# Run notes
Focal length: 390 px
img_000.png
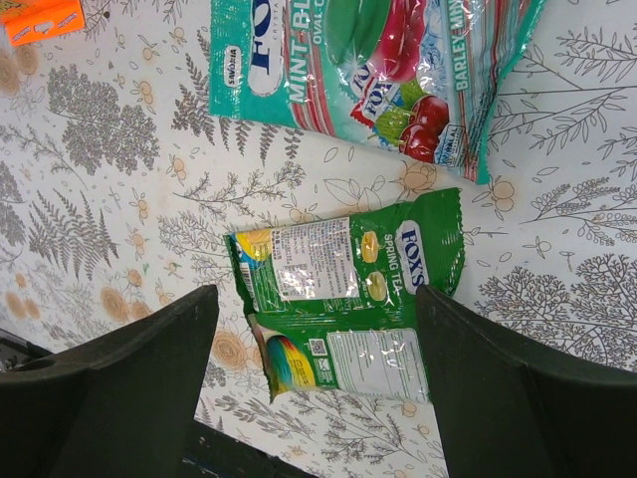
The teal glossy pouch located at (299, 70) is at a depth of 20.9 centimeters.
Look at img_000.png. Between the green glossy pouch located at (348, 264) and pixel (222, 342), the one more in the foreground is the green glossy pouch located at (348, 264).
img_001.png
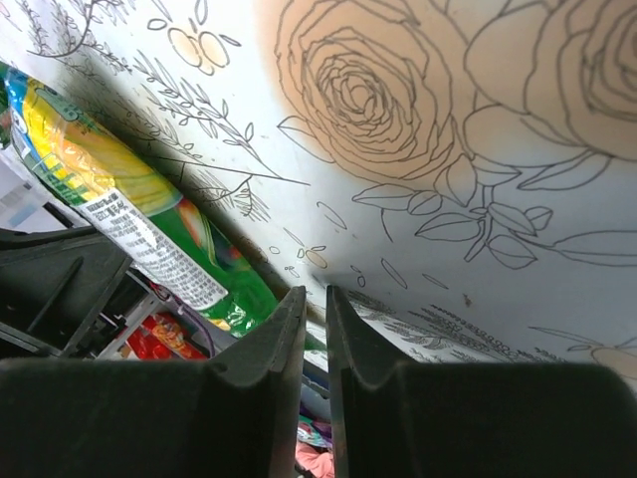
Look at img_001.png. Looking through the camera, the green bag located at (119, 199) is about 13.2 centimeters away.
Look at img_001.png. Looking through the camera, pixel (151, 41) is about 9.6 centimeters away.
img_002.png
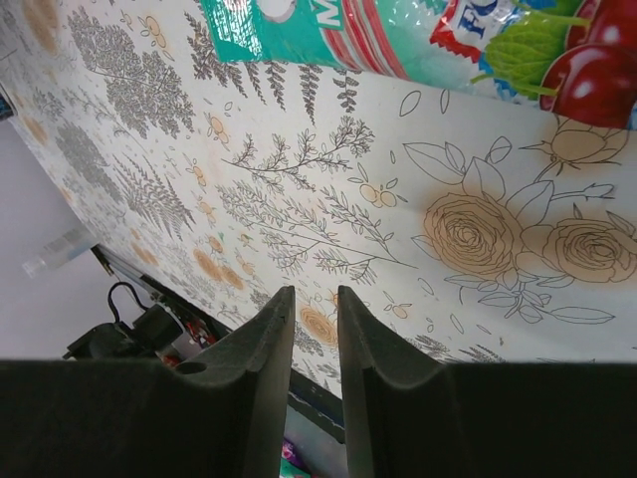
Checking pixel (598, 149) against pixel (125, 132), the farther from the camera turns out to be pixel (125, 132).
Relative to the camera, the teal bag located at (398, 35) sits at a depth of 10.4 centimeters.
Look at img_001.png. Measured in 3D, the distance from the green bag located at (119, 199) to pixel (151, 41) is 5.7 centimeters.
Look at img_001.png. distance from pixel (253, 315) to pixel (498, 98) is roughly 13.8 centimeters
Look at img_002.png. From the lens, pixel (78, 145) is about 43.7 centimeters away.
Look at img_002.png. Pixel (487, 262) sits 15.8 centimeters from the camera.
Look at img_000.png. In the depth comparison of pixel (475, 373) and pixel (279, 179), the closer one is pixel (475, 373).
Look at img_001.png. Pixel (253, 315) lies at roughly 17.1 centimeters from the camera.
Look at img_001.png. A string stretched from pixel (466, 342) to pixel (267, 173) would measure 7.8 centimeters.
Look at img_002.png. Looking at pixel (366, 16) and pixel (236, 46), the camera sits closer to pixel (366, 16).
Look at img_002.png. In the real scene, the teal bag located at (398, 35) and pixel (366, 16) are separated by 1.1 centimeters, point to point.
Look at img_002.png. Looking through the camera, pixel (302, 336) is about 33.7 centimeters away.
